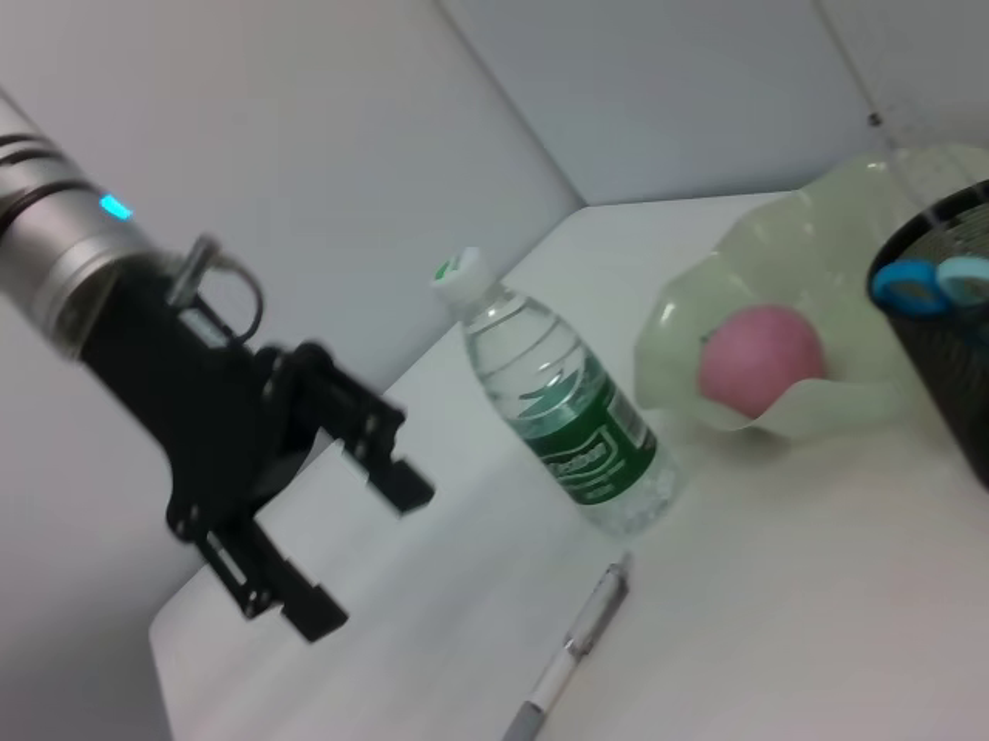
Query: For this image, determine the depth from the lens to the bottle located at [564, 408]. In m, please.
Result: ~0.479 meters.
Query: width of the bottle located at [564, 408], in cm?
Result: ~6.0 centimeters.
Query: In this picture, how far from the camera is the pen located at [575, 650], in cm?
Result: ~46.2 centimeters.
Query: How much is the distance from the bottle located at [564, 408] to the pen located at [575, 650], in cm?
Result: ~12.0 centimeters.
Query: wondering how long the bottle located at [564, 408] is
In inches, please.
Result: ~7.1 inches.
